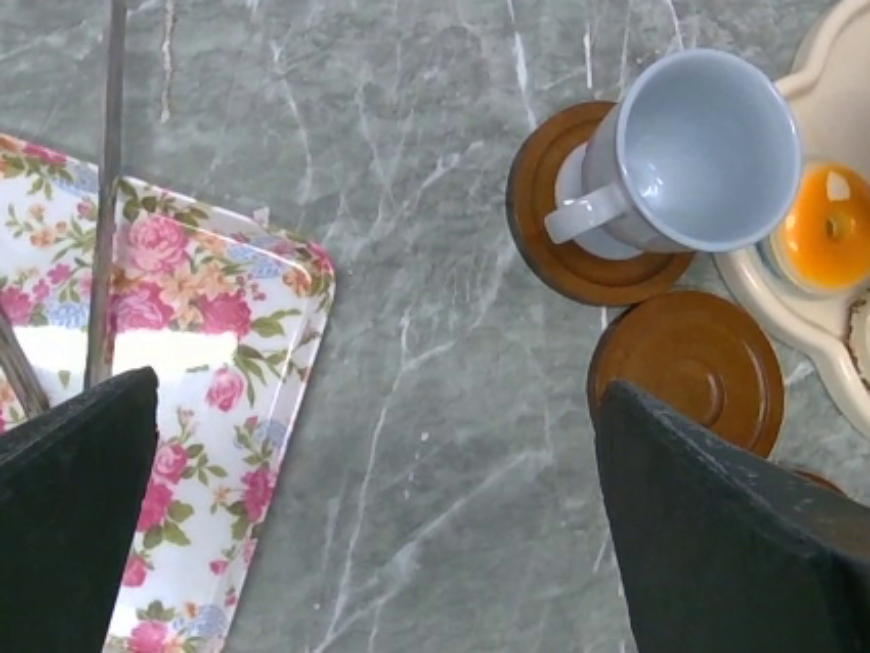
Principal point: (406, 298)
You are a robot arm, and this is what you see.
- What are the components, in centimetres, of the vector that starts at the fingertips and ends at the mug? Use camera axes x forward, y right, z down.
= (24.2, 14.4, -8.1)
